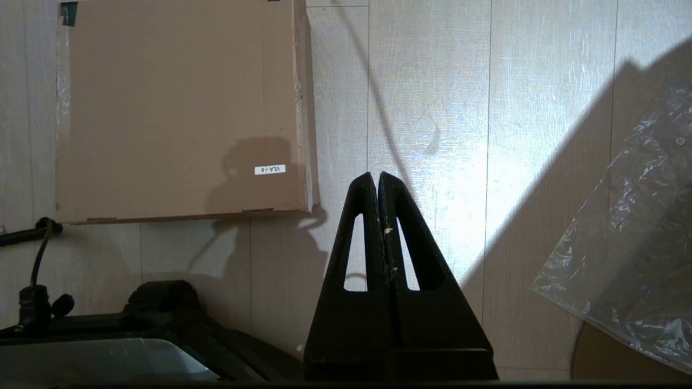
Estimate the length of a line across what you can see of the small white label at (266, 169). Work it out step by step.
Actual size ≈ 4.6 cm
Edges: (254, 171), (286, 168)
Apparent size = √((286 − 254)² + (171 − 168)²) = 32 px
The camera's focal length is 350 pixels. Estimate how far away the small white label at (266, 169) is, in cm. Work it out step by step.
Distance = focal length × actual size / apparent size = 350 × 4.6 / 32 = 50.3 cm
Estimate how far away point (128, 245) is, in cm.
65.4
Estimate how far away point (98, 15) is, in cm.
50.6
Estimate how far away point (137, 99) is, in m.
0.497
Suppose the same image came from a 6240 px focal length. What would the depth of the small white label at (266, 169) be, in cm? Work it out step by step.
Distance = focal length × actual size / apparent size = 6240 × 4.6 / 32 = 897.0 cm
